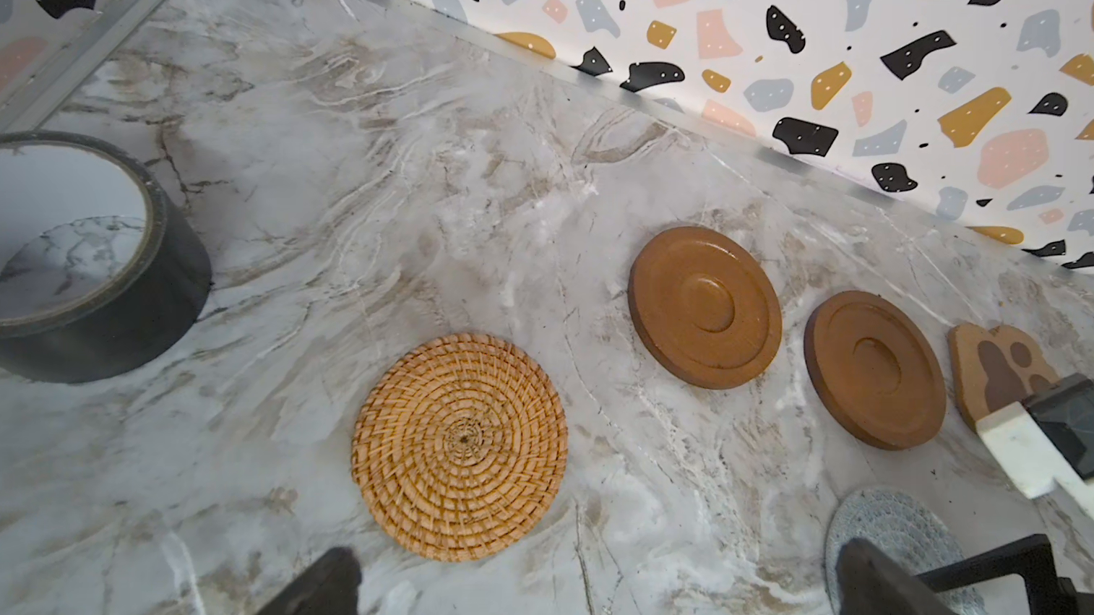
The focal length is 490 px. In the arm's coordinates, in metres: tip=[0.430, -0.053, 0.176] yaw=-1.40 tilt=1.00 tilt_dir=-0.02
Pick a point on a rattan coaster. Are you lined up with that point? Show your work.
Rattan coaster: pixel (459, 446)
Where the gripper would land, going straight down: (493, 590)
Offset right in the picture ~ -0.023 m
Offset up in the picture ~ 0.061 m
Picture right, in the arm's axes = (cos(yaw), sin(yaw)) = (cos(-1.40), sin(-1.40)) = (0.170, -0.985)
Picture up, in the arm's axes = (-sin(yaw), cos(yaw)) = (0.985, 0.170)
Move = offset right * picture right + offset up * picture up = -0.023 * (0.170, -0.985) + 0.061 * (0.985, 0.170) = (0.056, 0.033) m
Target = tip + move = (0.430, -0.053) + (0.056, 0.033) = (0.486, -0.020) m
Length of the move = sqrt(0.056**2 + 0.033**2) = 0.065 m
Lined up (within 0.02 m)? 0.065 >= 0.02, so no
